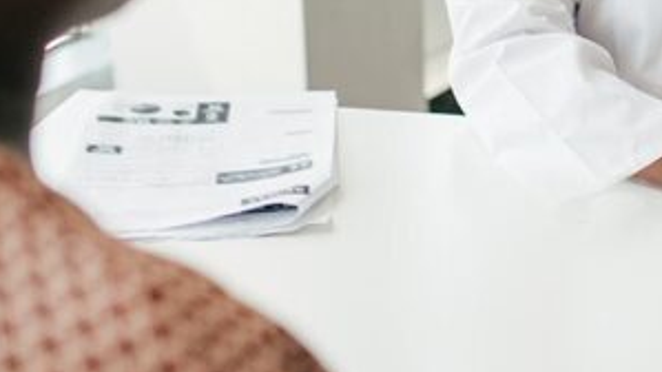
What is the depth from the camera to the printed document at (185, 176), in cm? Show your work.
Edges: (34, 164), (336, 166)
Real size across the view ≈ 29.4 cm
Size in pixels = sqrt((336 - 34)^2 + (166 - 164)^2) = 302 px
Focal length ≈ 1510 px
Depth = focal length * real size / size in pixels = 1510 * 29.4 / 302 = 147.0 cm
